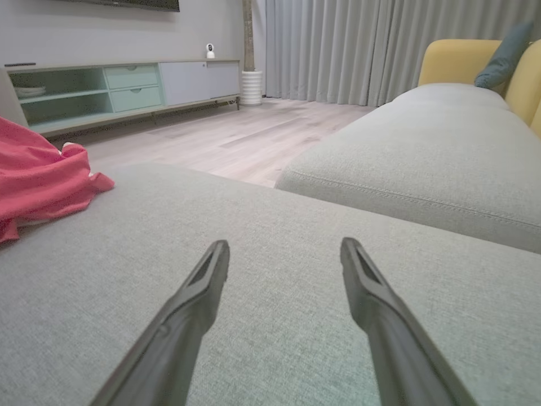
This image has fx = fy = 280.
Which object lies further away from the lens, pixel (x=455, y=115) or pixel (x=301, y=253)? Pixel (x=455, y=115)
Which object lies further away from the lens, the sofa at pixel (x=455, y=170) or the low cabinet at pixel (x=118, y=90)? The low cabinet
Which object lies further away from the lens, pixel (x=252, y=239) or pixel (x=65, y=367)? Pixel (x=252, y=239)
